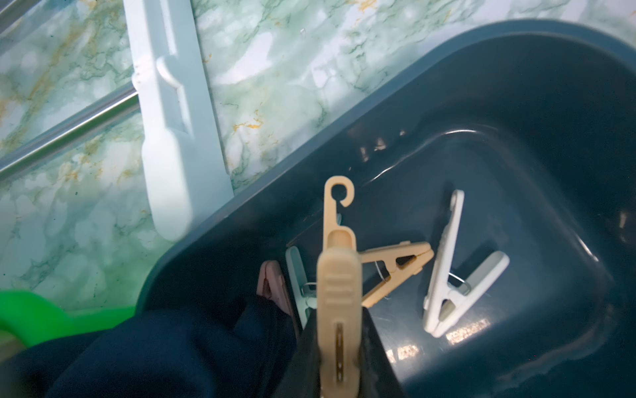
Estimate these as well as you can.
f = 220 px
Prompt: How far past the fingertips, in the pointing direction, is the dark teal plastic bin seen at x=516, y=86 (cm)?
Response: Around 5 centimeters.

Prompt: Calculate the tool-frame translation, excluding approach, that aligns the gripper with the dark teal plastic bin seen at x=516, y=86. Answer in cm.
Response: 9 centimeters right and 8 centimeters up.

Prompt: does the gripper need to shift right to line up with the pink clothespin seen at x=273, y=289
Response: No.

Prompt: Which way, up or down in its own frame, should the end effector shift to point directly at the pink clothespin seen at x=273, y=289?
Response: Down.

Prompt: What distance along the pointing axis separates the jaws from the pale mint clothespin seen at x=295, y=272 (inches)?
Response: Around 2 inches.

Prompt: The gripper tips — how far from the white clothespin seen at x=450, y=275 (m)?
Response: Around 0.08 meters.

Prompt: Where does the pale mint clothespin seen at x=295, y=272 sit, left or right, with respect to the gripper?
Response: Left.

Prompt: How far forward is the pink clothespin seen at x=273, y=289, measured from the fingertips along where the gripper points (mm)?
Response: Around 40 millimeters.

